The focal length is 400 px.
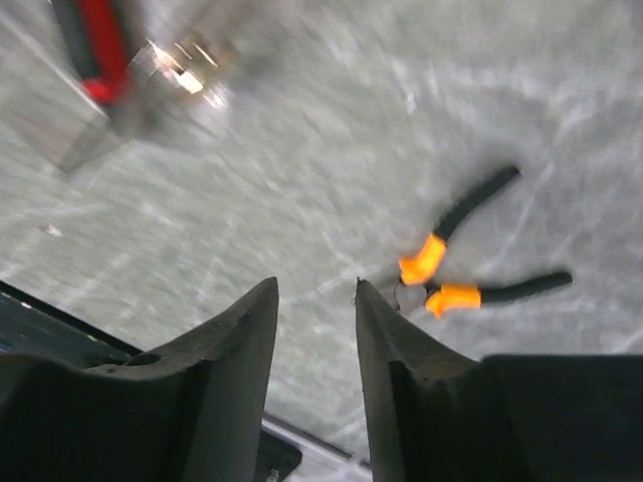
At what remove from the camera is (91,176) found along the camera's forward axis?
0.858 ft

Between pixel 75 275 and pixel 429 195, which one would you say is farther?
pixel 75 275

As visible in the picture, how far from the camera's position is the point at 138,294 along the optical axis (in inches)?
12.01

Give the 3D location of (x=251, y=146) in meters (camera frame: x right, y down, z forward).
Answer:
(-0.047, -0.057, 0.241)

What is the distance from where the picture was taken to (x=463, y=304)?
266 millimetres

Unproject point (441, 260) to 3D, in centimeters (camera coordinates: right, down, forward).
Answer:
(7.5, 1.5, 26.4)

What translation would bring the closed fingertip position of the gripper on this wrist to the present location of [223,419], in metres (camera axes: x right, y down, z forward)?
(-0.016, 0.018, -0.071)

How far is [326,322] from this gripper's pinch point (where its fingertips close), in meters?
0.156

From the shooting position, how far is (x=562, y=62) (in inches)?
8.02

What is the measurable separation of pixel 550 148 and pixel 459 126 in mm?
54

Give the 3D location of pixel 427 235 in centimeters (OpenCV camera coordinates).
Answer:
(6.4, -0.2, 25.7)

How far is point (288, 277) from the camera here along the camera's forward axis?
0.928 ft

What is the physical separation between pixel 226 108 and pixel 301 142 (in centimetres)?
4.8

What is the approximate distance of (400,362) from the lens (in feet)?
0.239

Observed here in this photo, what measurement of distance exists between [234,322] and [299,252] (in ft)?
0.569

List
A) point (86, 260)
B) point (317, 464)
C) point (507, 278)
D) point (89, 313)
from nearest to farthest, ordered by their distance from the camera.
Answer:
point (507, 278) < point (86, 260) < point (89, 313) < point (317, 464)

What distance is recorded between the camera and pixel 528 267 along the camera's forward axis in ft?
0.854

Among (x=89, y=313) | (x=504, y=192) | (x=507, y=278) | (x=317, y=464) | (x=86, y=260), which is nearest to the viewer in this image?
(x=504, y=192)

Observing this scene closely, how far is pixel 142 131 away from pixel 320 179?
0.377ft

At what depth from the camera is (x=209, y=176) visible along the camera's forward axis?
253 mm

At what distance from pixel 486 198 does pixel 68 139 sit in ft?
0.872

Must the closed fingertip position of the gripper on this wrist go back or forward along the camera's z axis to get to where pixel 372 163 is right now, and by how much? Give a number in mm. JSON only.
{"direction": "forward", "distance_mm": 89}

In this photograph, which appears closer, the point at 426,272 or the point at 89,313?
the point at 426,272

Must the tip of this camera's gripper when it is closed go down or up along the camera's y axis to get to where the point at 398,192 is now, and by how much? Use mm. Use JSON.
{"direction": "up", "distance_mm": 47}

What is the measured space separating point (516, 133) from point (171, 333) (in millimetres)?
289

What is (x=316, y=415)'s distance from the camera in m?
0.347

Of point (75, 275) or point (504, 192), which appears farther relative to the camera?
point (75, 275)
